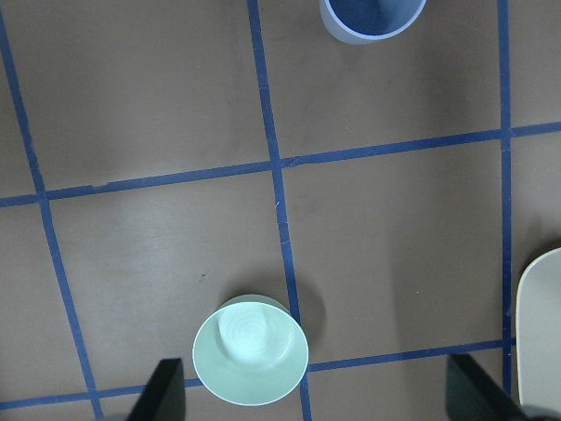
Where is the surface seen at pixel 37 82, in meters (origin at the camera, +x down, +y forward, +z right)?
(-0.124, 0.418, -0.236)

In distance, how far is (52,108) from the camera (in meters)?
0.42

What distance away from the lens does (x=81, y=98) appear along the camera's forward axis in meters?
0.42

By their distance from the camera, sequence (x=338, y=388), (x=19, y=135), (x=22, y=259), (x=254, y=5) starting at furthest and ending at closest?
(x=338, y=388), (x=22, y=259), (x=19, y=135), (x=254, y=5)

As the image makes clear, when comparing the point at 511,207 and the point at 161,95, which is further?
the point at 511,207

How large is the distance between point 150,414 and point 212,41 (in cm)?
36.8

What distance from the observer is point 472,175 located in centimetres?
44.1

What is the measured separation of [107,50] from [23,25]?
3.19 inches

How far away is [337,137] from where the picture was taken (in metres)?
0.43

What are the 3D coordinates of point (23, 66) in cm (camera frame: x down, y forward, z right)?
(-13.9, 41.4, -24.7)

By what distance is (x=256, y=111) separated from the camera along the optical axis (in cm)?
42.5

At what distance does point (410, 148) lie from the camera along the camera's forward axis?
0.43 metres

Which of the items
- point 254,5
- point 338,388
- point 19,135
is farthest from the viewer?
point 338,388

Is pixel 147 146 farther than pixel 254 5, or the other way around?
pixel 147 146

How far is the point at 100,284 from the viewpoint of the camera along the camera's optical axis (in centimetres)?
46.7

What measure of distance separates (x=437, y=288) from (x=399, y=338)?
0.07 meters

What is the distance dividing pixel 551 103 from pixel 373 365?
1.089 ft

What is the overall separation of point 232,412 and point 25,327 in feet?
0.83

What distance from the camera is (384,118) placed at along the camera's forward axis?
427mm

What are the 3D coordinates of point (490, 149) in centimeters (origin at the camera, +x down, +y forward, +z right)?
(-6.2, 43.5, 21.2)

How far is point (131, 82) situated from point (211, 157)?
0.10 m

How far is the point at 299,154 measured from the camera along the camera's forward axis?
0.43m

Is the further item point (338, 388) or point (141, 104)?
point (338, 388)
